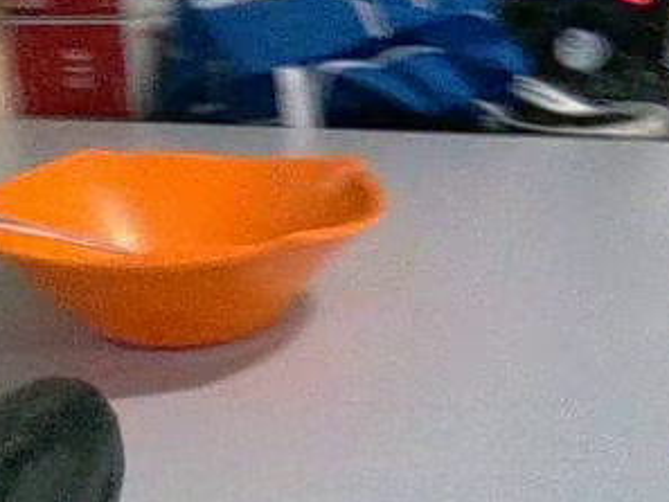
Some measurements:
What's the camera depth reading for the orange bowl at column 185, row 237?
0.462 m
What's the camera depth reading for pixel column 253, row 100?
0.916 m
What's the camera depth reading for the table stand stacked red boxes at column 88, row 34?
0.987 m
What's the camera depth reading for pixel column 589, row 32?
1.104 m
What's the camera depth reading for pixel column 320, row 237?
0.338 m
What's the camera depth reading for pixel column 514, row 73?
0.934 m
